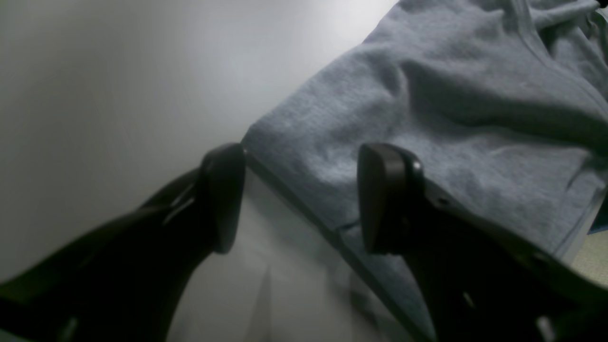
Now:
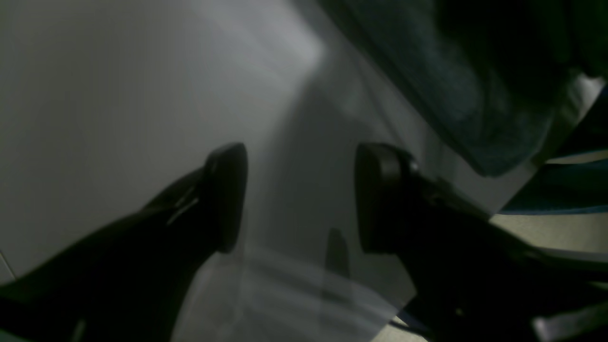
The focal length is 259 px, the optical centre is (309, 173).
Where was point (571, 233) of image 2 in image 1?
out of view
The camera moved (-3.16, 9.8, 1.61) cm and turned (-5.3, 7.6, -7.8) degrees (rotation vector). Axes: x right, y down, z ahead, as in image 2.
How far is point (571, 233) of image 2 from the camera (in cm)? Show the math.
Match in image 1: out of view, so can't triangulate
Depth by eye ≈ 122.1 cm
